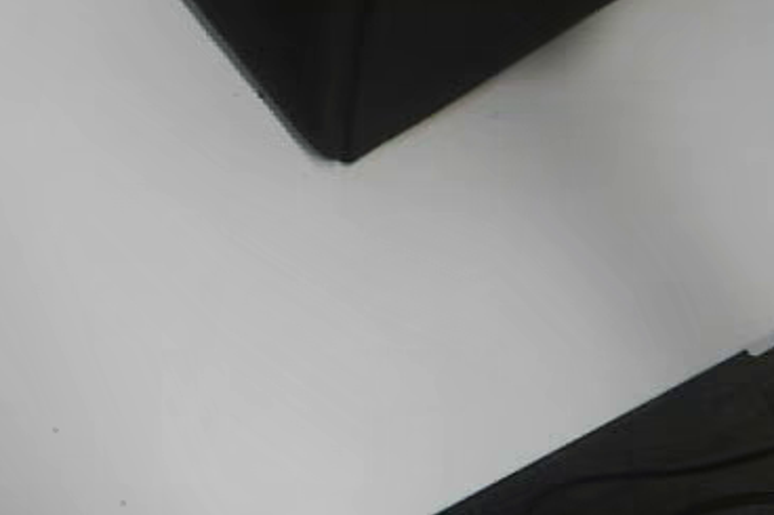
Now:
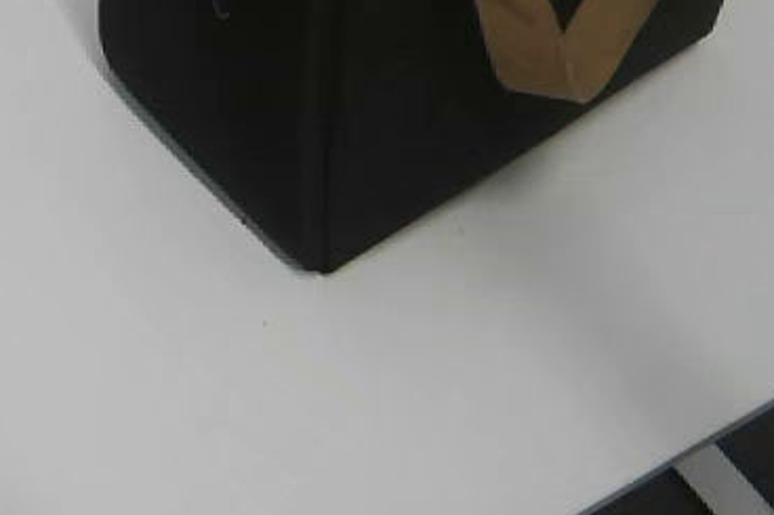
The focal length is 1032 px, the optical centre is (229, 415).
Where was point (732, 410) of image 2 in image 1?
[744, 340]
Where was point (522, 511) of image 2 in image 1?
[522, 437]
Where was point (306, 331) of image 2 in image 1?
[322, 228]
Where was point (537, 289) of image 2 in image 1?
[570, 188]
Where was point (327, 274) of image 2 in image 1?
[349, 162]
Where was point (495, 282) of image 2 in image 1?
[527, 179]
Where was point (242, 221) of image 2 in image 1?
[263, 93]
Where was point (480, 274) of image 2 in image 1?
[512, 168]
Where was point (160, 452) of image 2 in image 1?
[166, 359]
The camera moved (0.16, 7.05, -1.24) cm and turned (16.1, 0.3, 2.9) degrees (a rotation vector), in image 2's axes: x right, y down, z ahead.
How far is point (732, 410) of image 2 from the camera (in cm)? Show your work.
In image 1: (744, 340)
Lens distortion: small
Without the rotation = (744, 340) rotated by (-16.1, -0.3, -2.9) degrees = (748, 606)
Parallax in y = 606 - 410 = 196 px
Pixels from centre = 606 - 415 = 191 px
Depth = (focal length · move down - pixels from centre · move ahead) / parallax = (1032 · 7.05 - 191 · (-1.24)) / 196 = (7275.6 - (-236.84)) / 196 = 7512.44 / 196 = 38.3 cm
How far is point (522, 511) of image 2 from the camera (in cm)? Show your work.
In image 1: (522, 437)
Lens distortion: small
Without the rotation = (522, 437) rotated by (-16.1, -0.3, -2.9) degrees = (538, 721)
Parallax in y = 721 - 511 = 210 px
Pixels from centre = 721 - 415 = 306 px
Depth = (focal length · move down - pixels from centre · move ahead) / parallax = (1032 · 7.05 - 306 · (-1.24)) / 210 = (7275.6 - (-379.44)) / 210 = 7655.04 / 210 = 36.5 cm
